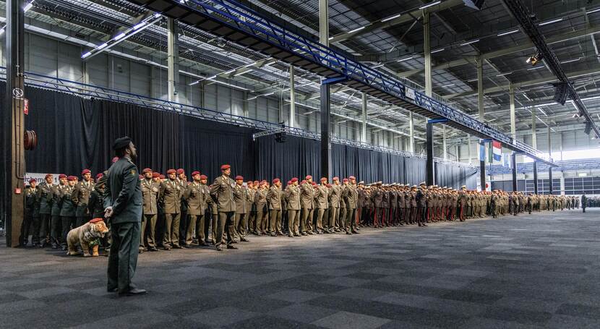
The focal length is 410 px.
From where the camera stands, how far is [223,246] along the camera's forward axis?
8297mm

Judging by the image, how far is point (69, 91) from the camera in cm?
1181

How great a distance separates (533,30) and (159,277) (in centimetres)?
1748

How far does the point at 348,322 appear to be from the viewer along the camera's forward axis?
9.77ft

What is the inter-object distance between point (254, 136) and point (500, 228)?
10197 millimetres

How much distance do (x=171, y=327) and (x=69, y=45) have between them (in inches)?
752

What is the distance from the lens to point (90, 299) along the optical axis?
372cm

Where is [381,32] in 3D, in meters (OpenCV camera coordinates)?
(4.13, -6.71, 20.89)

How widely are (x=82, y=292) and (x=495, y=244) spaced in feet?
23.9

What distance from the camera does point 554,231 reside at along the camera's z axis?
11781mm

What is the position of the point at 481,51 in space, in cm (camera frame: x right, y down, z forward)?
(1051, -654, 2389)

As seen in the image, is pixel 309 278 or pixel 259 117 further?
pixel 259 117

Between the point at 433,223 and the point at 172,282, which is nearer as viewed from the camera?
the point at 172,282

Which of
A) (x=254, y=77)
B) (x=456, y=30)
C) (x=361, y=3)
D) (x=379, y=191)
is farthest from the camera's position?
(x=254, y=77)

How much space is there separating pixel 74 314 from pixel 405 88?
15872mm

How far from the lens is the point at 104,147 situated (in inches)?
500

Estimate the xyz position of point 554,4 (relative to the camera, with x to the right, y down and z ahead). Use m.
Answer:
(11.39, -7.14, 18.41)

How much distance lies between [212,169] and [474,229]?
971cm

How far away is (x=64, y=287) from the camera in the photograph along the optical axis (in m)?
4.27

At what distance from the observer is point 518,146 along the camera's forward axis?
29.8m

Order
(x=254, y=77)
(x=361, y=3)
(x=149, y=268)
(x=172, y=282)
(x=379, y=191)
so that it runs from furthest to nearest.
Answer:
1. (x=254, y=77)
2. (x=361, y=3)
3. (x=379, y=191)
4. (x=149, y=268)
5. (x=172, y=282)

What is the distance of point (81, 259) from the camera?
657cm

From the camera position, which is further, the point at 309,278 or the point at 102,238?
the point at 102,238
